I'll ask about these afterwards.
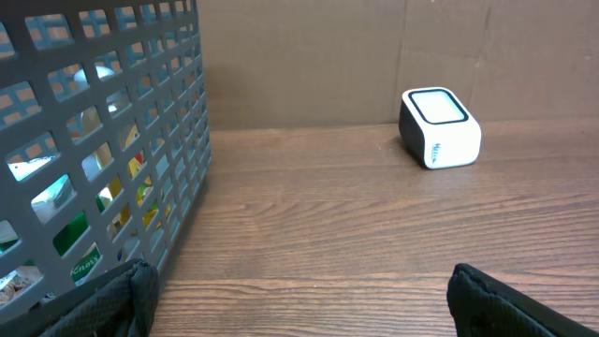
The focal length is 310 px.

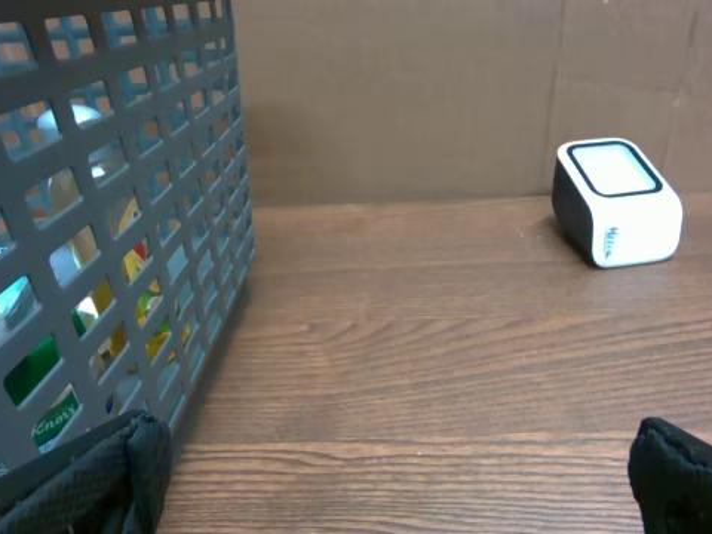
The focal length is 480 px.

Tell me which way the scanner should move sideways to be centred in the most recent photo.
Left
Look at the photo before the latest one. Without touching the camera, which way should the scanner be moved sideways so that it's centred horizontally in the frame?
Left
